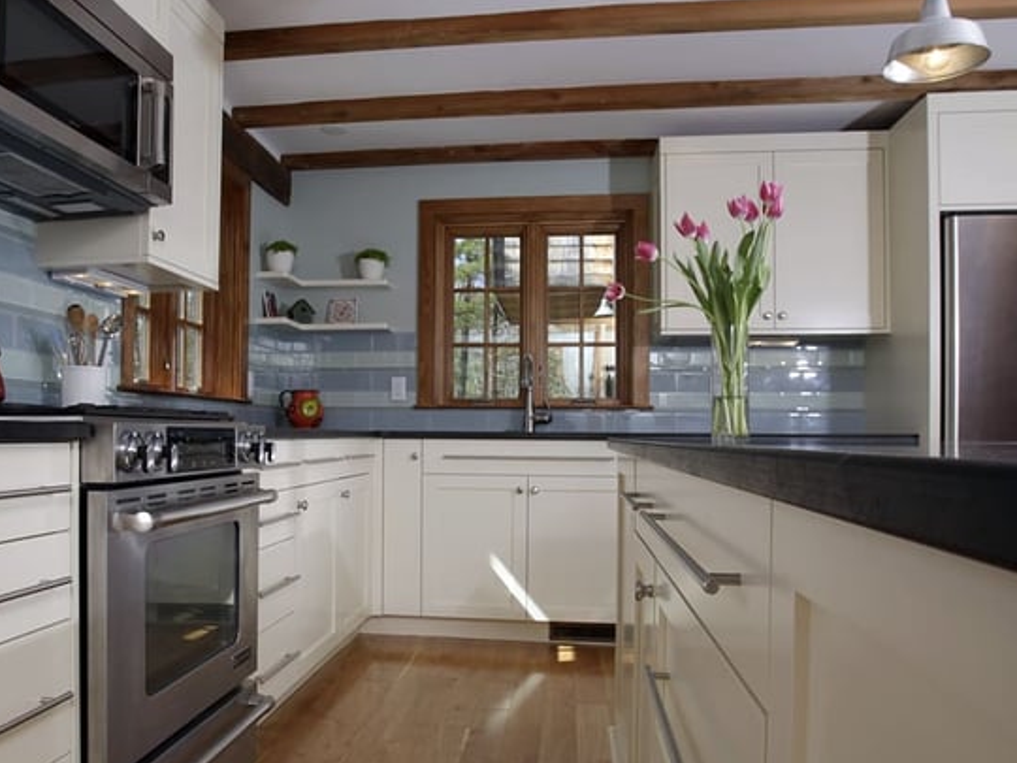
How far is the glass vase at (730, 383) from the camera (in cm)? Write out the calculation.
Opposite edges: (731, 324), (730, 440)
Real size ~ 26.0 cm
Size in the image = sqrt((731 - 730)**2 + (440 - 324)**2) = 116 px
Focal length ~ 890 px
Distance from the camera = focal length * real size / size in the image = 890 * 26.0 / 116 = 199.5 cm
